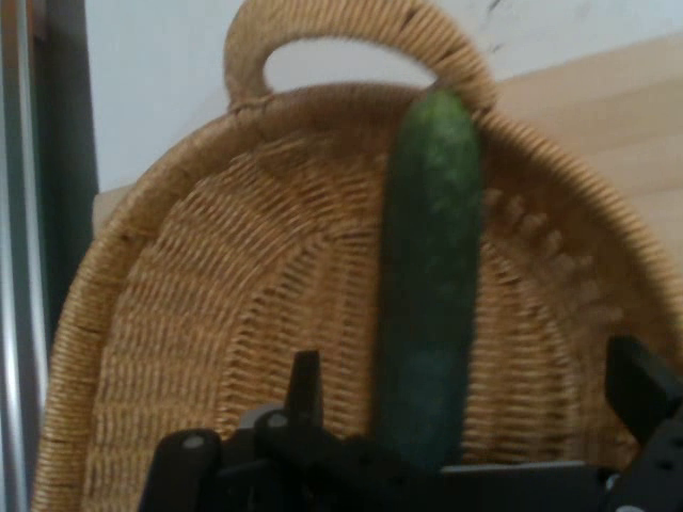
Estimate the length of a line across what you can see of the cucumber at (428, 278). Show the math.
Actual size: about 3.5 cm
Edge pixels: (381, 275), (476, 281)
Apparent size = sqrt((476 - 381)^2 + (281 - 275)^2) = 95 px
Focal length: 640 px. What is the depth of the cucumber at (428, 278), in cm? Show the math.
Depth = focal length * actual size / apparent size = 640 * 3.5 / 95 = 23.6 cm
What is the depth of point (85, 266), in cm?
28.7
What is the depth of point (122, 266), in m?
0.297
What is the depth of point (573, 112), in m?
0.296
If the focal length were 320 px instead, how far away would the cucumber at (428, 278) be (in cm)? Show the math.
Depth = focal length * actual size / apparent size = 320 * 3.5 / 95 = 11.8 cm
